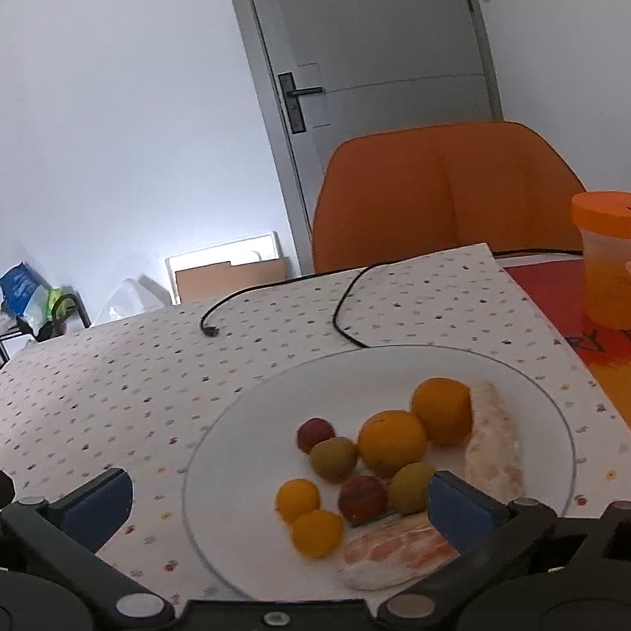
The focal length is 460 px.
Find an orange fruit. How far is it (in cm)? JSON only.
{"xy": [392, 441], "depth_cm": 24.2}
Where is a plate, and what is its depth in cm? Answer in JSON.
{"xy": [244, 457], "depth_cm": 27.5}
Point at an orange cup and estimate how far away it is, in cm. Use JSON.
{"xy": [625, 229], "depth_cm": 27.8}
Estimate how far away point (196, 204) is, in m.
1.738
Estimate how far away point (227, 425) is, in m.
0.288
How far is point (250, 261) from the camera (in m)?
1.802
